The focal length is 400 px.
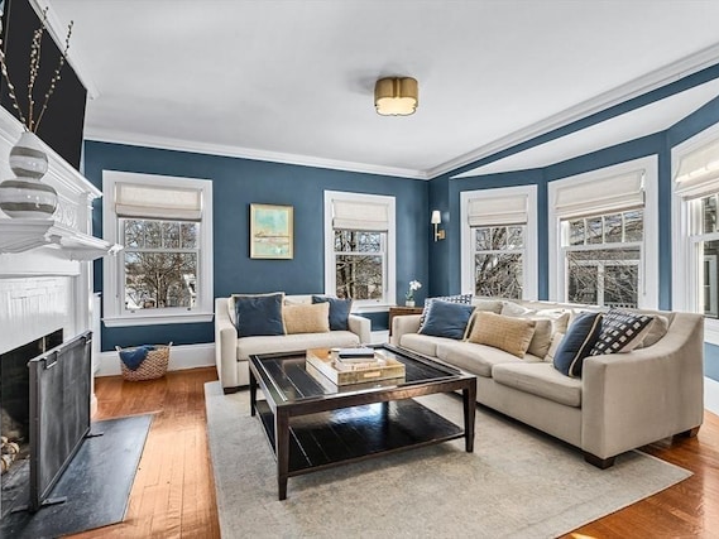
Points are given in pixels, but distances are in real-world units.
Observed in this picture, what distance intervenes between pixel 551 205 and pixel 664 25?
261 cm

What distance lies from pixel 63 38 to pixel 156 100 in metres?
0.96

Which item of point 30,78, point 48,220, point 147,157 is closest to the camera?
point 48,220

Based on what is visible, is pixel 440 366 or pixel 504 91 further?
pixel 504 91

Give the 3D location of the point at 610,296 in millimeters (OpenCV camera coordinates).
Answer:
(2685, 283, 4258)

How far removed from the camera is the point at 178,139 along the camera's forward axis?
441cm

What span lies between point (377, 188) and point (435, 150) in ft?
3.50

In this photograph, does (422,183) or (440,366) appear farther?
(422,183)

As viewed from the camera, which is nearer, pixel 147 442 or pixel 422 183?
pixel 147 442

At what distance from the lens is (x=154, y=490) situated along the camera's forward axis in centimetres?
210

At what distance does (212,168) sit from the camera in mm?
4683

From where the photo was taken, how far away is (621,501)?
1908 mm

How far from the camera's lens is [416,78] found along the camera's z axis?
119 inches

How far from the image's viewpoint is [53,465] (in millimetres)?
2065

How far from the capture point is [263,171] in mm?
4924

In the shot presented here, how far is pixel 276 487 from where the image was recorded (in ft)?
6.75

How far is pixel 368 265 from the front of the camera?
5.65 meters

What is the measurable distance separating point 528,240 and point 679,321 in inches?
99.7

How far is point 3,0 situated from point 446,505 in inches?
120

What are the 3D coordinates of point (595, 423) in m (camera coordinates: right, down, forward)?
(1.29, 0.84, 2.18)

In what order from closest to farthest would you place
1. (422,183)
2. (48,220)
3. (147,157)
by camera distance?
(48,220)
(147,157)
(422,183)

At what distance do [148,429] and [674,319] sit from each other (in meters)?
3.63

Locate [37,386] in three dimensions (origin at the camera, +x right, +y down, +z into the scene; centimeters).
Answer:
(-146, 53, 186)
